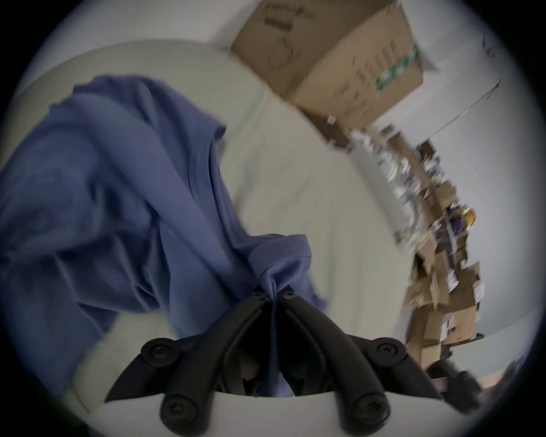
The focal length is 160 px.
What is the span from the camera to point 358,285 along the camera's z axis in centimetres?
20.3

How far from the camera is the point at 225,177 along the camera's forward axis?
160 millimetres

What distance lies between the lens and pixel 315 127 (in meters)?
0.37

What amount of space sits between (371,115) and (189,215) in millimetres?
794

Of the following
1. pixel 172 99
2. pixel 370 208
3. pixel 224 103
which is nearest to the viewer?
pixel 172 99

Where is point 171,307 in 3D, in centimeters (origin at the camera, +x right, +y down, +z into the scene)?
(-7.3, 6.3, 9.0)

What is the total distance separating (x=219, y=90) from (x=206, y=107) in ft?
0.27

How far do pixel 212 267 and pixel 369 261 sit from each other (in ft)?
0.84

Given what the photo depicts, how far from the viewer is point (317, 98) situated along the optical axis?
379 mm

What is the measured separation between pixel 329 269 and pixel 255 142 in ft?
0.64

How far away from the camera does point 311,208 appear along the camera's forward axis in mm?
213

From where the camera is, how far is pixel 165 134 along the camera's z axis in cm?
13.1

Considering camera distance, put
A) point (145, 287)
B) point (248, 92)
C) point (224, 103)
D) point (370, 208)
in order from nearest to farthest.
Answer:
point (145, 287)
point (224, 103)
point (248, 92)
point (370, 208)

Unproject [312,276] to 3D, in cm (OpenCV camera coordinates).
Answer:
(4.3, 6.3, 16.7)

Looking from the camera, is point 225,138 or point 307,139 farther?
point 307,139

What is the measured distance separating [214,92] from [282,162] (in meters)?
0.18

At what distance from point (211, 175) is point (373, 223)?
33.3 centimetres

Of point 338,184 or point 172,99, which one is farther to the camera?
point 338,184

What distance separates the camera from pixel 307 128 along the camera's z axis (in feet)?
1.10

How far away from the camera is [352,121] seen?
542mm

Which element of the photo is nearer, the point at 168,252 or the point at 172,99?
the point at 168,252

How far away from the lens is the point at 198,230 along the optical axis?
110 millimetres

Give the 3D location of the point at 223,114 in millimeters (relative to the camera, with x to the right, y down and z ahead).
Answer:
(-74, -155, 200)
